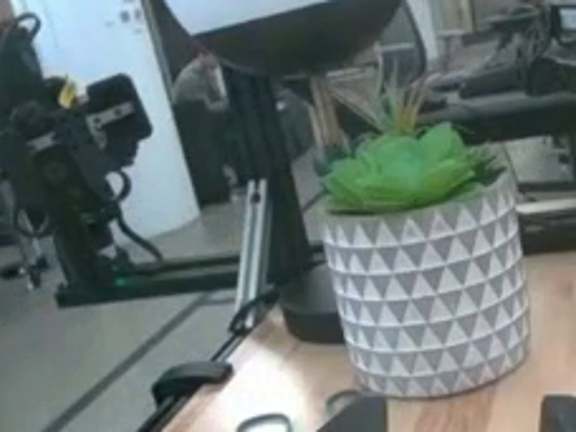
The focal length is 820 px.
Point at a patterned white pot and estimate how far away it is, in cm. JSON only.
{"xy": [425, 266], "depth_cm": 50.6}
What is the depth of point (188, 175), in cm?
417.6
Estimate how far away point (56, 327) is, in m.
3.86
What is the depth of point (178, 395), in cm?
62.7
